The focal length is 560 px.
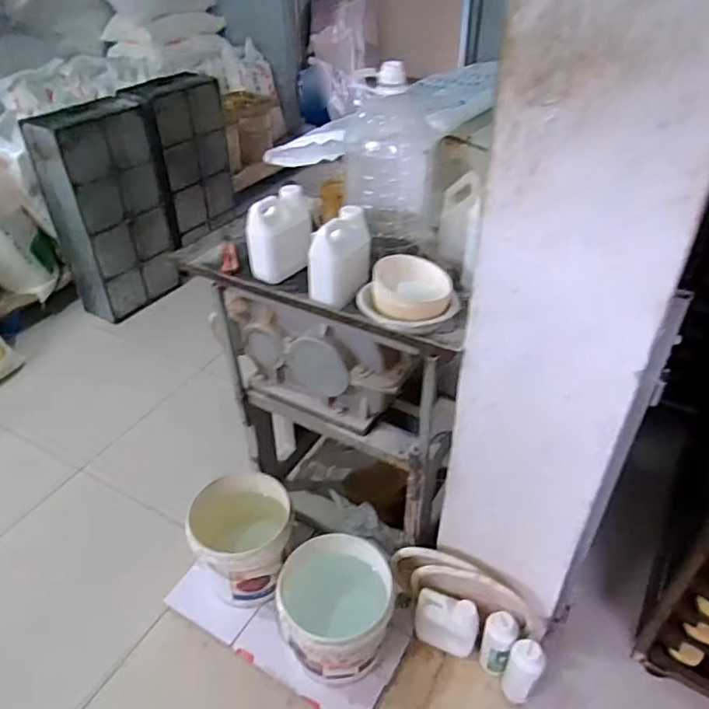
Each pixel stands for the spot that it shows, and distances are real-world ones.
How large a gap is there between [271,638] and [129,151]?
192.5cm

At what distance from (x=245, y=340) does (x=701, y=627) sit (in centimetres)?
112.8

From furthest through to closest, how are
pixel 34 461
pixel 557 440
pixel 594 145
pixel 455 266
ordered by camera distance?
pixel 34 461 → pixel 455 266 → pixel 557 440 → pixel 594 145

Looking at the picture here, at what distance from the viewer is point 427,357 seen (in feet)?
3.380

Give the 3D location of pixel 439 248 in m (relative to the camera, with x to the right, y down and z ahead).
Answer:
(0.192, -0.239, 1.273)

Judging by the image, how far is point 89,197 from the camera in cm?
224.2

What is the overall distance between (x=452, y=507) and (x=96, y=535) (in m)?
1.155

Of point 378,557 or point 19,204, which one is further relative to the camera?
point 19,204

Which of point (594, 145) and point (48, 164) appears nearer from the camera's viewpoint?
point (594, 145)

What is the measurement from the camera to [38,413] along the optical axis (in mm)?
2172

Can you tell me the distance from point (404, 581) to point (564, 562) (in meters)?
0.455

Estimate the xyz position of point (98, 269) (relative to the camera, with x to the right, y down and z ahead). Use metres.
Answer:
(-1.091, -0.363, 2.404)

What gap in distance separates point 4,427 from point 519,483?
1.921 meters

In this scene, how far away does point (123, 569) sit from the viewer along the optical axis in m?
1.729

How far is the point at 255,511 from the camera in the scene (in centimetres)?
147.8

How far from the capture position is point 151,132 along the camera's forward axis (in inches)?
93.68

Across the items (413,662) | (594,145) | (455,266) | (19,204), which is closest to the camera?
(594,145)

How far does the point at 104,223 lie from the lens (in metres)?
2.332

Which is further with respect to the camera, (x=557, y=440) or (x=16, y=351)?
(x=16, y=351)

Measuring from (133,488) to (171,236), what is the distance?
130.4 cm

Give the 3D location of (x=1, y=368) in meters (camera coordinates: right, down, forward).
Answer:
(-1.387, 0.057, 2.221)

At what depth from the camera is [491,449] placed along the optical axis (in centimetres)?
110.9

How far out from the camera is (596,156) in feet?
2.341
